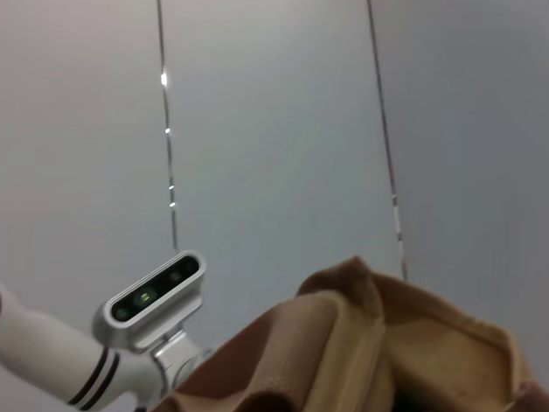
How far into the scene is the spot at (427, 244), counting from the camera?
1: 53.8 inches
2: 35.4 inches
2: 35.4 inches

Tell me which of the spot at (158, 116) and the spot at (62, 347) sits nearer to the lens.
1: the spot at (62, 347)
2: the spot at (158, 116)
1: the spot at (62, 347)

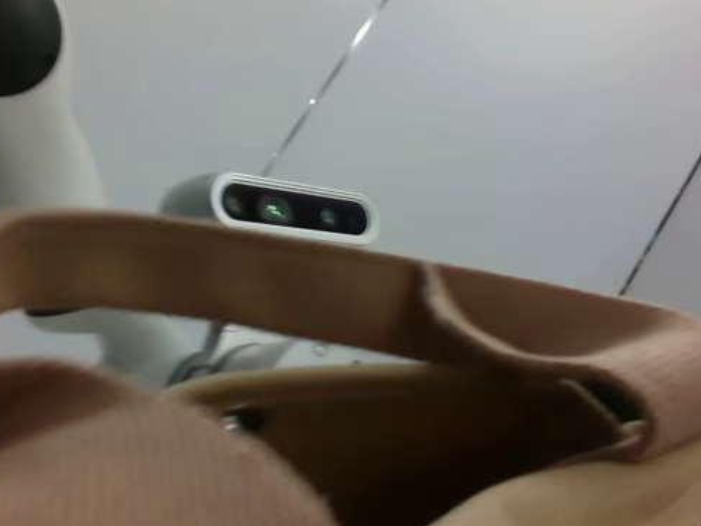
How far into the scene is the spot at (418, 10), counting from the camera?
1: 34.8 inches
2: 71.9 inches
3: 50.0 inches
1: 34.8 inches

Tell me which of the spot at (571, 185) and the spot at (234, 44) sits nearer to the lens.
1: the spot at (234, 44)
2: the spot at (571, 185)
1: the spot at (234, 44)

